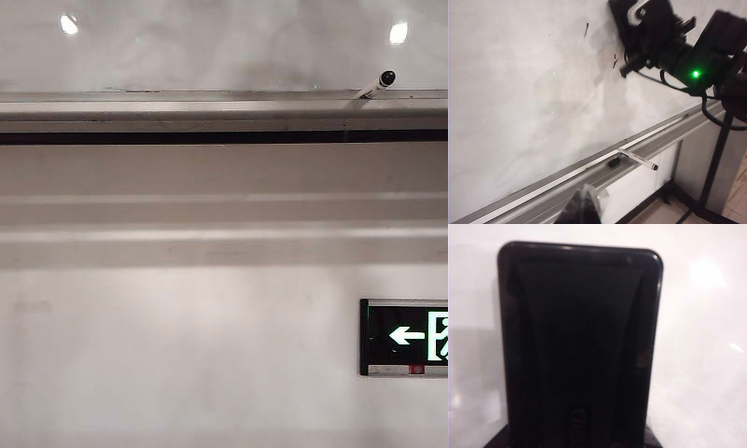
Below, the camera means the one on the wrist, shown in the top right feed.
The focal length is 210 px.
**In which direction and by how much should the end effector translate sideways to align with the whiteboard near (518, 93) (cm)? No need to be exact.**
It's 13 centimetres left.

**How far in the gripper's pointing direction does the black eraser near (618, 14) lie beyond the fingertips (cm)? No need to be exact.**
37 centimetres forward.

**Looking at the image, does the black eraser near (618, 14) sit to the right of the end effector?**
Yes.

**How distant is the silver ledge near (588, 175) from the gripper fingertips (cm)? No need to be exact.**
roughly 45 centimetres

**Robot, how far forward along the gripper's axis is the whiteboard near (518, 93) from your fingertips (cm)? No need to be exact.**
Looks like 25 centimetres.

